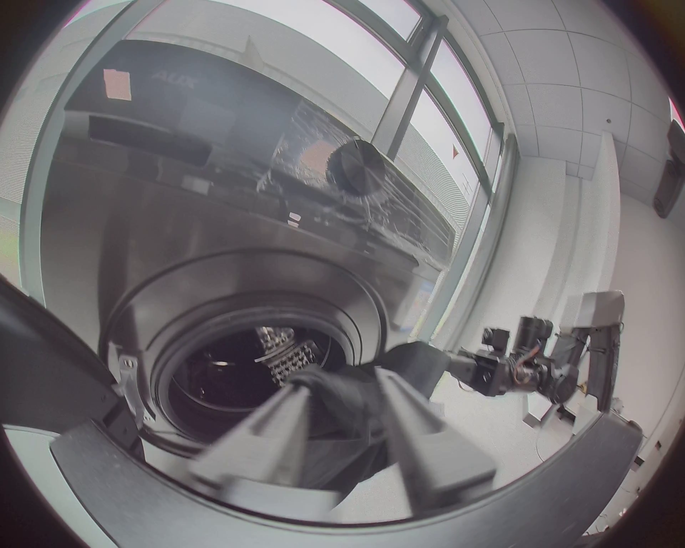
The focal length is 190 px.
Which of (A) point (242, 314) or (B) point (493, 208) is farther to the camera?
(B) point (493, 208)

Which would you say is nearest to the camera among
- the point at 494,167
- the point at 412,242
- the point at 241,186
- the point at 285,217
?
the point at 241,186

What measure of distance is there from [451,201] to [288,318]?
178.8 cm

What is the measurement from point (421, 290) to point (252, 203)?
319 millimetres

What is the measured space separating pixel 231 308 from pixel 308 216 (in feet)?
0.396

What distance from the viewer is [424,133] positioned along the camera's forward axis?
1.023 meters

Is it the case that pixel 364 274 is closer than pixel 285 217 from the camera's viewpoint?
No

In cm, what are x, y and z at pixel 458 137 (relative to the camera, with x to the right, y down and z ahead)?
(101.1, -117.7, 119.4)

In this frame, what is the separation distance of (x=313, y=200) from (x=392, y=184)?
0.113 m

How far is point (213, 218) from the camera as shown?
128mm

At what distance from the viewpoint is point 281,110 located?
0.396 feet

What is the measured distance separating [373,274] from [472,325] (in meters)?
2.382

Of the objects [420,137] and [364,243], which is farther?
[420,137]

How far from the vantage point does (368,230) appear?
210 mm

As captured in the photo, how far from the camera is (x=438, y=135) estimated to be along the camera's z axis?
1095 millimetres

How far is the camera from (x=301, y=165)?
0.469 ft

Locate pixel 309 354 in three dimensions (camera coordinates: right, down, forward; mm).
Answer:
(-103, 264, 568)

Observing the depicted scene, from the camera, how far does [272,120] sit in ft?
0.391

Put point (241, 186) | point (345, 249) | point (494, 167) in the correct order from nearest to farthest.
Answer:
point (241, 186)
point (345, 249)
point (494, 167)

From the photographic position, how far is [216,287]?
156 mm

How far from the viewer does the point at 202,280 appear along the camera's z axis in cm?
14.5

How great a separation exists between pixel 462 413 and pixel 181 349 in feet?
5.303

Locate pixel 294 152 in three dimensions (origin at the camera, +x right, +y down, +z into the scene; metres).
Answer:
(-0.040, -0.102, 0.137)
